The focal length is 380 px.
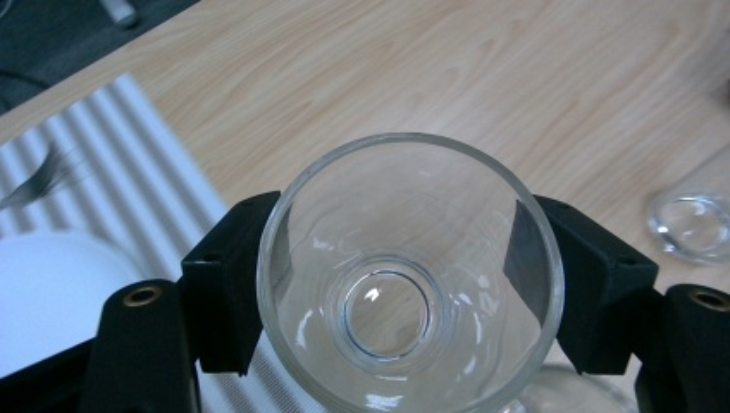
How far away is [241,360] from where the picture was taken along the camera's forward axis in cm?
7.7

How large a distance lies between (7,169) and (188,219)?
182 millimetres

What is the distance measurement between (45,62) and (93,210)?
1304 mm

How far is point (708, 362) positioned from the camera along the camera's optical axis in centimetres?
5.4

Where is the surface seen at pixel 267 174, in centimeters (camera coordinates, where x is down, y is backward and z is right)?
(-2.6, -30.2, -7.9)

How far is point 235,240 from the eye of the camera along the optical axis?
0.078 metres

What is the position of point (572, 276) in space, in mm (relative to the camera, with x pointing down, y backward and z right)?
(15, -81, 45)

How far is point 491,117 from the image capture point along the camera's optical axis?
30.9 cm

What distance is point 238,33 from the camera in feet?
1.219

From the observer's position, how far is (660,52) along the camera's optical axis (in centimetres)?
32.5

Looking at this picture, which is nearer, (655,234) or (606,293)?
(606,293)

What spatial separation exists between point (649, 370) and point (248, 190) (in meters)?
0.275

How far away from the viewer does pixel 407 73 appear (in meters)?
0.335

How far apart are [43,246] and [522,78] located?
1.321 feet

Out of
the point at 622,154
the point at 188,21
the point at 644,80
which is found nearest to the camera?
the point at 622,154

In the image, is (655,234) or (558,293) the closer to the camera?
(558,293)

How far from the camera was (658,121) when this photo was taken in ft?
0.976
